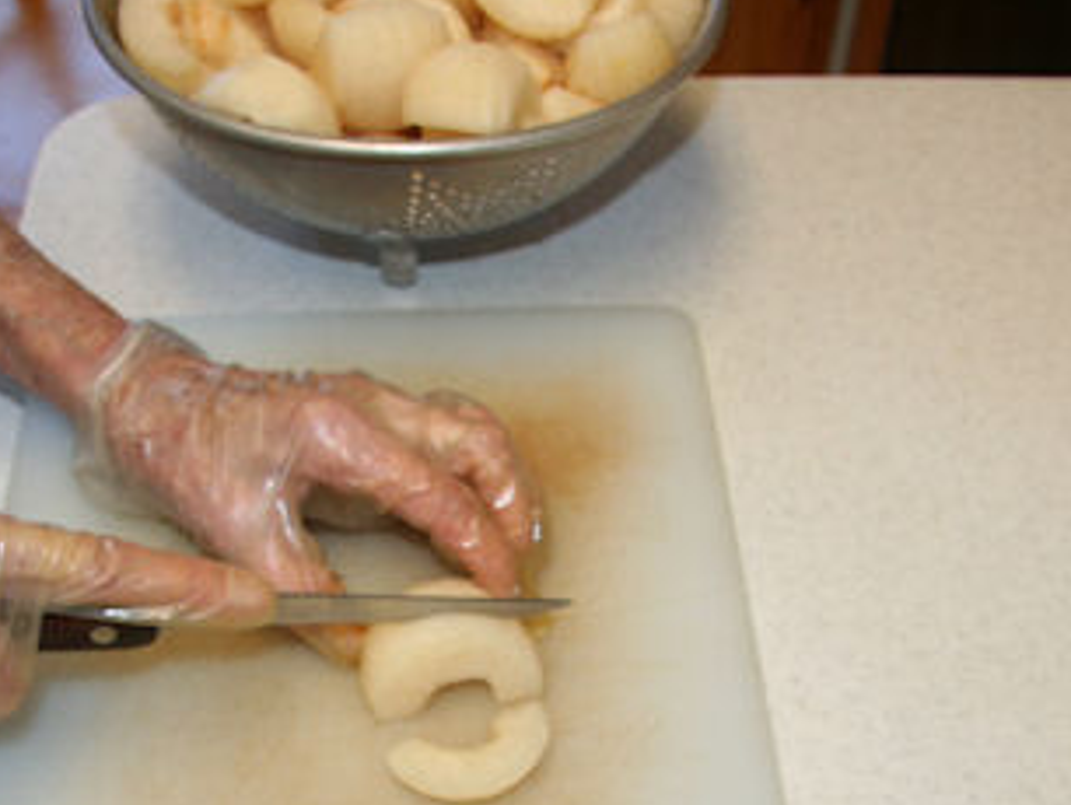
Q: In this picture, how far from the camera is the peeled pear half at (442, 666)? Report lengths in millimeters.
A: around 570 millimeters
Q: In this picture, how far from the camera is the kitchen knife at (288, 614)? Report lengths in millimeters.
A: around 573 millimeters
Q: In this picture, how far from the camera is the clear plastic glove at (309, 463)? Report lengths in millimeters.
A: around 597 millimeters
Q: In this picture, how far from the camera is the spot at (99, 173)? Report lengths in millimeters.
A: around 738 millimeters
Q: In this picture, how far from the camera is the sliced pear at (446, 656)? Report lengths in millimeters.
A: around 567 millimeters
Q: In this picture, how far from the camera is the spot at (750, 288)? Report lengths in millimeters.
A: around 707 millimeters
